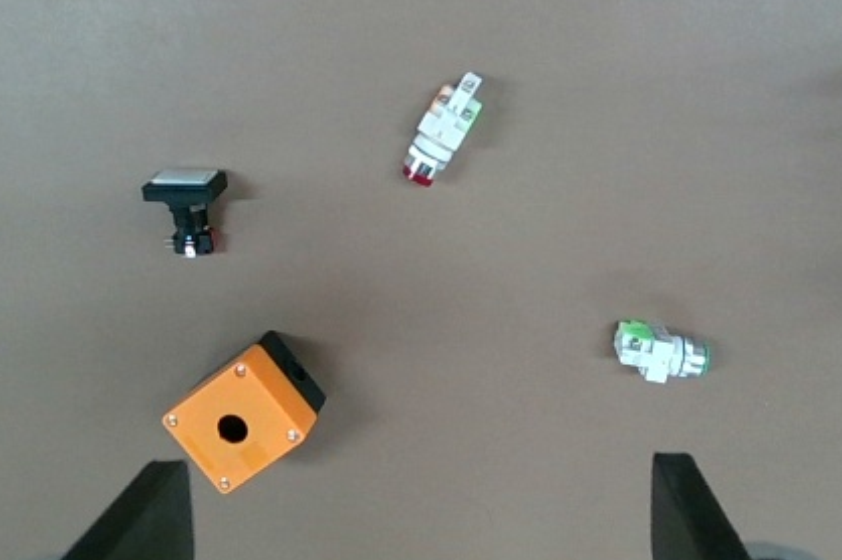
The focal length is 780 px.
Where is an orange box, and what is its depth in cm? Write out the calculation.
Position in the image: (242, 409)
Endpoints: (216, 373), (281, 458)
Size in the image = √((281 - 216)² + (458 - 373)²) = 107 px
True size ≈ 7.4 cm
Distance from the camera = focal length · true size / size in the image = 780 · 7.4 / 107 = 53.9 cm
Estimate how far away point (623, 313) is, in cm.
57.3
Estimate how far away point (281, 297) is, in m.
0.586
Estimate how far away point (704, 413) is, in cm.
58.3
